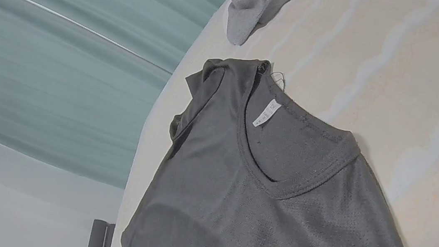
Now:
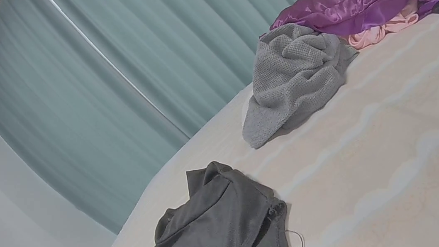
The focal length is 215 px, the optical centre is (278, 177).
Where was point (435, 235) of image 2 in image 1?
[358, 41]
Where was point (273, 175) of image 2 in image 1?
[258, 53]
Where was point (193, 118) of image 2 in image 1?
[172, 53]
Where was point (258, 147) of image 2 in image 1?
[242, 43]
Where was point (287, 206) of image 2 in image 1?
[270, 63]
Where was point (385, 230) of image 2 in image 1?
[331, 49]
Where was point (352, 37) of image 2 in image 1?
out of view
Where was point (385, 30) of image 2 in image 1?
out of view
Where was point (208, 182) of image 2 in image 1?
[206, 78]
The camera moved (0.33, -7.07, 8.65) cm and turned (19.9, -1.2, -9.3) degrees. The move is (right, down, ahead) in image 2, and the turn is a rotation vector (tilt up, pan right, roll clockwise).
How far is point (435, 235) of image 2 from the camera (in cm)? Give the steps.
Match in image 1: (358, 41)
Lens distortion: too large to triangulate
Estimated depth: about 9.1 cm
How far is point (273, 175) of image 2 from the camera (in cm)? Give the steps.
Match in image 1: (258, 53)
Lens distortion: too large to triangulate
Estimated depth: about 23.9 cm
